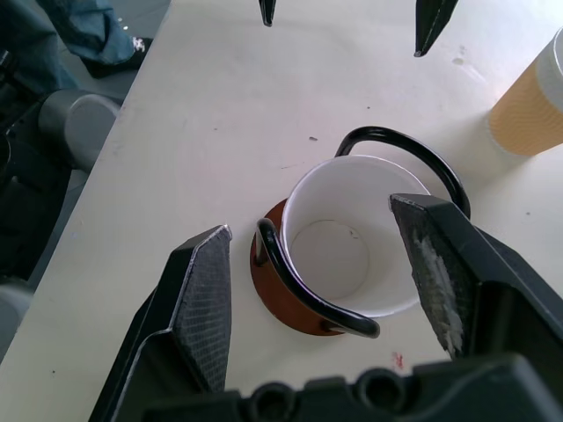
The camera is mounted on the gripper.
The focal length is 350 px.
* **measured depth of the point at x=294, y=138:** 10.7 inches
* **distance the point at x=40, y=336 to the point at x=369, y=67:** 12.6 inches
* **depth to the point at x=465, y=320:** 2.6 inches
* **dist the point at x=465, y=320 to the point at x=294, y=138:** 8.8 inches
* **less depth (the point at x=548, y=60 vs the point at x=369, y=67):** The point at x=548, y=60
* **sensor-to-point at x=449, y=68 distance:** 12.6 inches
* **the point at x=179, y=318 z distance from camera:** 2.5 inches
